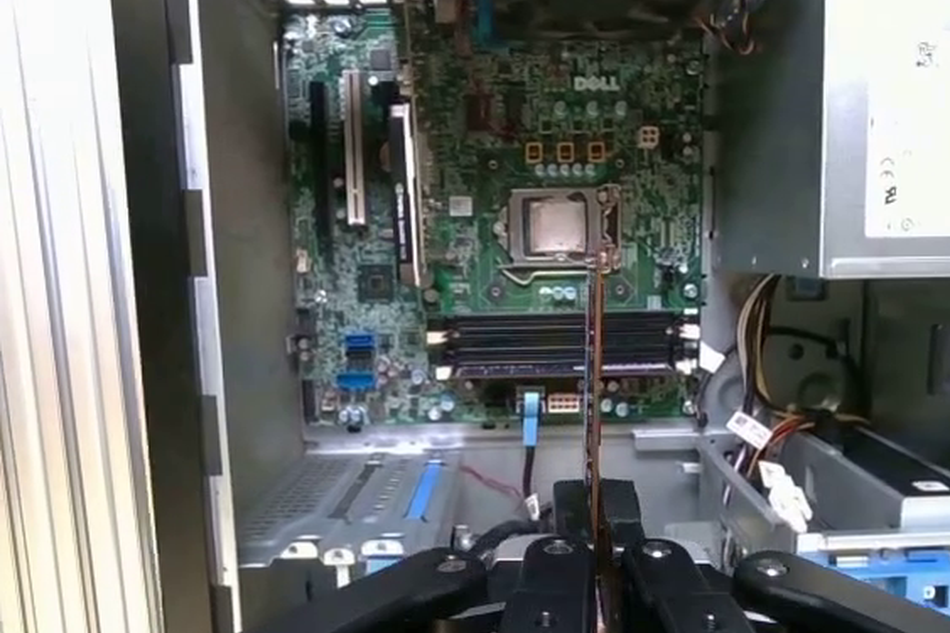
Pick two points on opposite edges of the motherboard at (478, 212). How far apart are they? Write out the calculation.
Physical size ≈ 24.3 cm
Edges: (293, 217), (699, 207)
Size in the image = √((699 − 293)² + (217 − 207)²) = 406 px
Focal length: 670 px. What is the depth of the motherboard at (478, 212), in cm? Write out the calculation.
Depth = focal length × physical size / size in the image = 670 × 24.3 / 406 = 40.1 cm
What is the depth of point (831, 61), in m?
0.256
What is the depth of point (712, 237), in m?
0.412
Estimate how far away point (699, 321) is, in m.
0.393
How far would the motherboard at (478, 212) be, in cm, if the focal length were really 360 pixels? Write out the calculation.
Depth = focal length × physical size / size in the image = 360 × 24.3 / 406 = 21.5 cm
